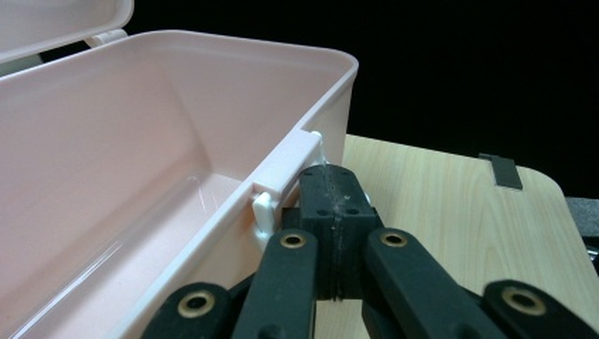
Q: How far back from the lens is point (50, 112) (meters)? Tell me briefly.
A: Around 0.174 m.
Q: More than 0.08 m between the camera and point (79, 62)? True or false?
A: true
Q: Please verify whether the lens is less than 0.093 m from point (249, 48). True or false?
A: false
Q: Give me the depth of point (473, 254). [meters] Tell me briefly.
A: Its depth is about 0.216 m.
